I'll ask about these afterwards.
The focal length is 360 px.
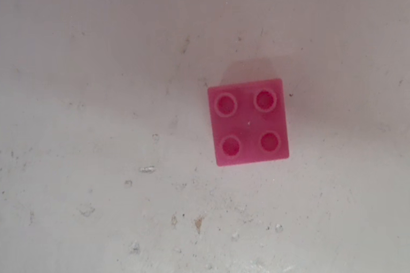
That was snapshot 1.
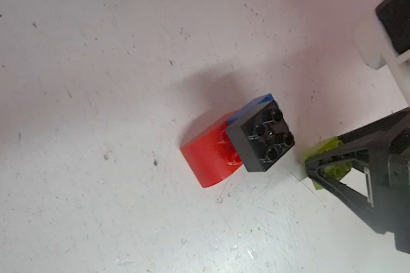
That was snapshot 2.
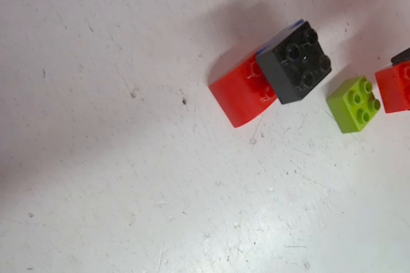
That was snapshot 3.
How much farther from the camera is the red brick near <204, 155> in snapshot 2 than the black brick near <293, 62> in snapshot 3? 3.8 centimetres
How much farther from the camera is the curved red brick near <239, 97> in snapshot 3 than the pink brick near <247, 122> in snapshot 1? 7.8 centimetres
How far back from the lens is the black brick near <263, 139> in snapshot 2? 22.2 centimetres
